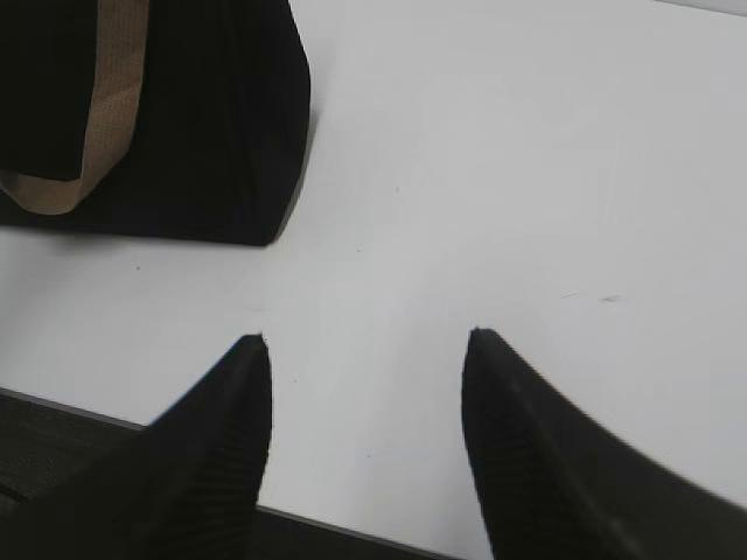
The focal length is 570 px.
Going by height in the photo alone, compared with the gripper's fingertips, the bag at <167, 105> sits higher.
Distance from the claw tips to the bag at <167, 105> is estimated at 26.0 centimeters.
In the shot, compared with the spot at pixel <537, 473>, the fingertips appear higher.
